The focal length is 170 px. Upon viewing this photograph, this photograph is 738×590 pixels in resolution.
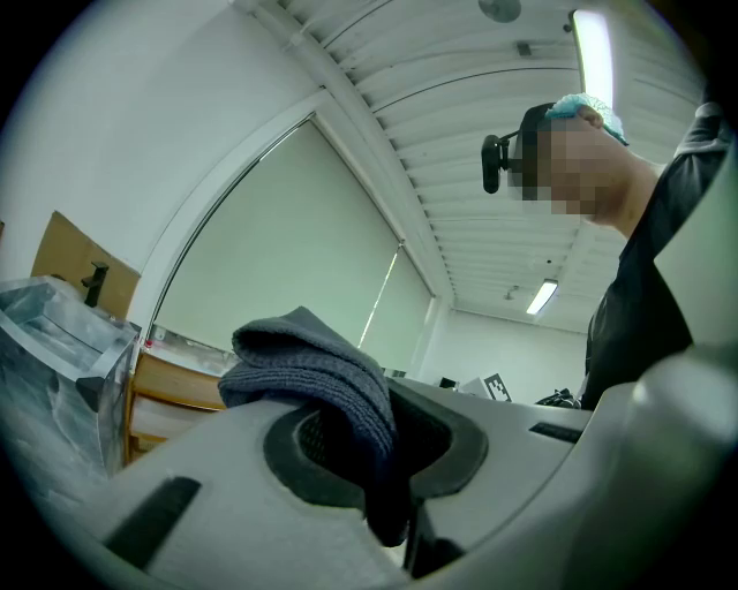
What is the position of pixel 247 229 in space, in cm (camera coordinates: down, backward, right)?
(-40.0, -97.0, -78.9)

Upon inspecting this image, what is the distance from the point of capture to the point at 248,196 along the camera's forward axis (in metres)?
0.937

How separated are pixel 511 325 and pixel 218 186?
4.733 m

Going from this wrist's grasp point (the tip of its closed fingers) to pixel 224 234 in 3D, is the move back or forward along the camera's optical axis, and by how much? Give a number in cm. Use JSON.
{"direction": "forward", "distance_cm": 75.4}

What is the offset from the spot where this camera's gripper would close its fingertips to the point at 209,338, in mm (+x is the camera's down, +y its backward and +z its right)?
(237, -722, -985)

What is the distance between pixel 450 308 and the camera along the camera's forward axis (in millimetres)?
3976

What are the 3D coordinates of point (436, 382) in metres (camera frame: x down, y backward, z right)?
(1.955, -3.355, 1.455)

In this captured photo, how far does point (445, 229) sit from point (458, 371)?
2.853 metres

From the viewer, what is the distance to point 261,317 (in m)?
1.094

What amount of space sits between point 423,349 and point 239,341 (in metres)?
3.583

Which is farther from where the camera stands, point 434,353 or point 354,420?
point 434,353

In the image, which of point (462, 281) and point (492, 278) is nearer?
point (492, 278)

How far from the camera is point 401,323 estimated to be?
2651 millimetres

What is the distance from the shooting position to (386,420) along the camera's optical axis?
0.249 feet

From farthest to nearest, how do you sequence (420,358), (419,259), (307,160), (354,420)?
1. (420,358)
2. (419,259)
3. (307,160)
4. (354,420)

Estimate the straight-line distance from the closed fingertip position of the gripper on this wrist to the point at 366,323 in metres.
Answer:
1.903

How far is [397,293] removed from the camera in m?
2.471

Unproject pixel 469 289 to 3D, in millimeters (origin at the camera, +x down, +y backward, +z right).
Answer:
(-27, -3432, 2171)

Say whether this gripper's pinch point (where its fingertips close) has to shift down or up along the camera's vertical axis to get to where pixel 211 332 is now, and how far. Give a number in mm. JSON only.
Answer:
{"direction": "down", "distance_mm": 201}

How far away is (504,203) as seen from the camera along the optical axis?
1506 mm

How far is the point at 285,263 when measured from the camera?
1.208 meters

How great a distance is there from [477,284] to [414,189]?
2.265 m

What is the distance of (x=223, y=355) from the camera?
1.264 metres

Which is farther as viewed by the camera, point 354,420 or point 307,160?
point 307,160

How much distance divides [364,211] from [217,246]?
1.428 m

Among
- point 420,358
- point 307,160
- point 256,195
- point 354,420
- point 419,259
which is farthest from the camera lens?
point 420,358

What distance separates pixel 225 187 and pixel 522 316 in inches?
188.41
